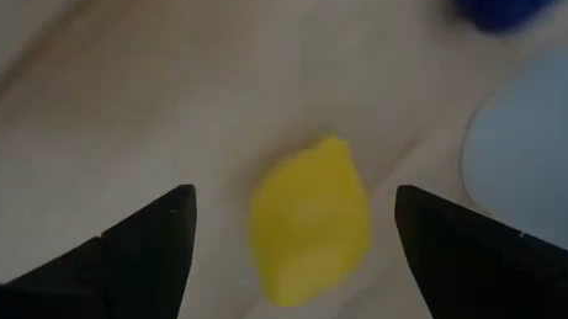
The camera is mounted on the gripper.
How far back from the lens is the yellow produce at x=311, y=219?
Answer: The yellow produce at x=311, y=219 sits about 163 millimeters away.
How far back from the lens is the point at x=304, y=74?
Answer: The point at x=304, y=74 sits about 148 millimeters away.
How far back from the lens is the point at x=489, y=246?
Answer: The point at x=489, y=246 sits about 73 millimeters away.
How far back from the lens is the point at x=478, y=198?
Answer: The point at x=478, y=198 sits about 204 millimeters away.
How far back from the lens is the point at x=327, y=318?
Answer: The point at x=327, y=318 sits about 218 millimeters away.
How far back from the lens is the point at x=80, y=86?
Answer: The point at x=80, y=86 sits about 120 millimeters away.
